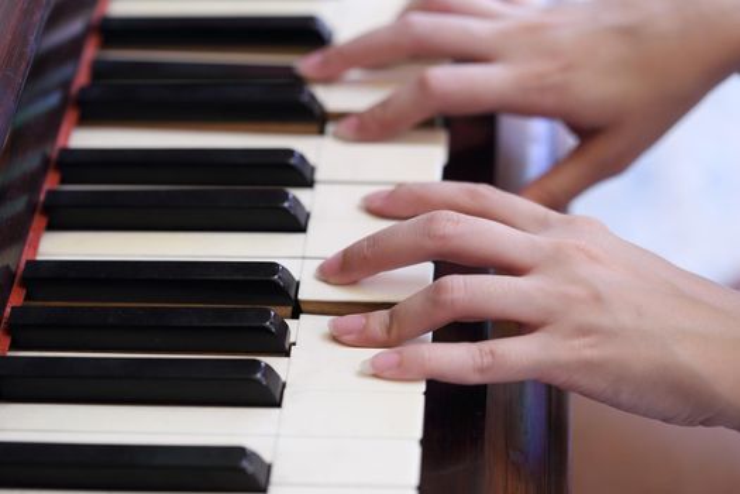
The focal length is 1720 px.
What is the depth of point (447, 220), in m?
0.57
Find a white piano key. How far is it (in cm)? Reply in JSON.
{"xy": [171, 244], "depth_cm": 60.1}
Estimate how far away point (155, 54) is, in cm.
69.5
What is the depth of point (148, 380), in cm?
54.3
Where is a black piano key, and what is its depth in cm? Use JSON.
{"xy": [150, 328], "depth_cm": 56.1}
